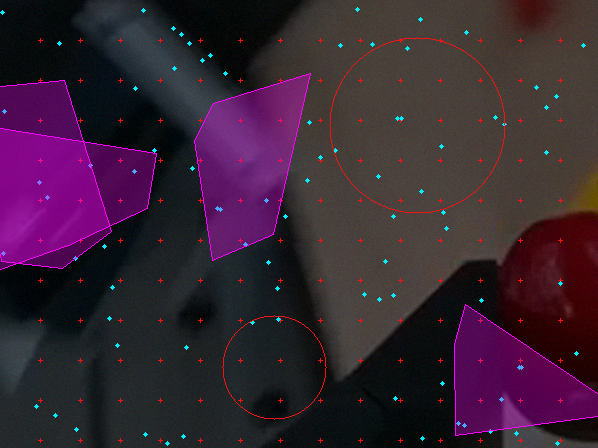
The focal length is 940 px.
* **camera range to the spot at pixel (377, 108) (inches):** 20.5
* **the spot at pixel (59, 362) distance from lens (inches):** 106.2
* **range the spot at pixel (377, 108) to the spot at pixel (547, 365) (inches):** 17.2
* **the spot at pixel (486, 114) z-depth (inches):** 17.6
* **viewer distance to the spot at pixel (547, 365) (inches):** 3.6
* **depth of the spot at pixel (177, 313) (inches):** 89.7
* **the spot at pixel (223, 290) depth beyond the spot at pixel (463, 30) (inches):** 62.1
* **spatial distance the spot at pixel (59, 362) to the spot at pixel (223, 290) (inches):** 32.1
